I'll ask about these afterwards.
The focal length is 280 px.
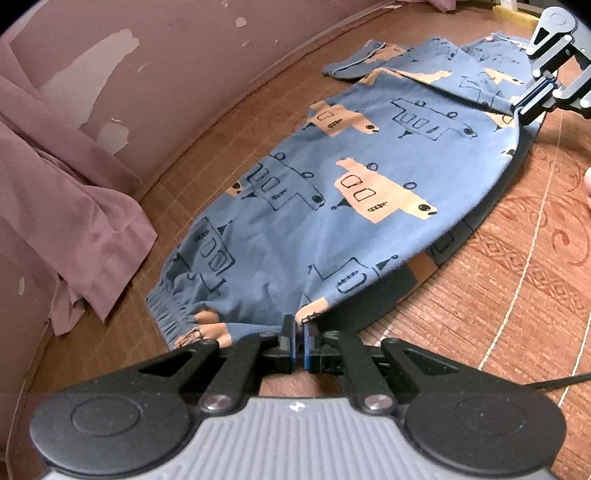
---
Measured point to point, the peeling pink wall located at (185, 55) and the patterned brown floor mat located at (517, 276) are 61.1 centimeters apart.
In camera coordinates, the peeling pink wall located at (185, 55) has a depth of 39.9 centimeters.
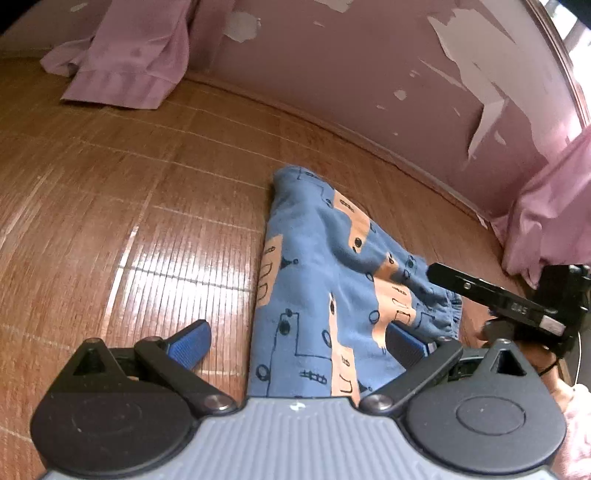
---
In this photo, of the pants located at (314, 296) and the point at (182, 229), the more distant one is the point at (182, 229).
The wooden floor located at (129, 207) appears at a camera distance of 16.8 centimeters.
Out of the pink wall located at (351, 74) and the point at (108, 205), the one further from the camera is the pink wall located at (351, 74).
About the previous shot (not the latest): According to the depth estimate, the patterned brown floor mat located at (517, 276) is 13.3 centimeters from the camera.
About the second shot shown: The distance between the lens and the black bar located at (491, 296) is 17.3 centimeters.
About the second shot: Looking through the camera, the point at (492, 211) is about 78.2 centimeters away.
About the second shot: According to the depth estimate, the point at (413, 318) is 20.2 centimeters from the camera.
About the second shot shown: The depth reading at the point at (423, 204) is 48.7 centimeters.
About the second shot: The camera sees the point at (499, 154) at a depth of 60.3 centimeters.
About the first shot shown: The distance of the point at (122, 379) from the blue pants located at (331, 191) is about 19.6 centimeters.
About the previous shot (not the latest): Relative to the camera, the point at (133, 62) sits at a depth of 34.4 centimeters.
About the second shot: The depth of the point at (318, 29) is 37.4 centimeters.
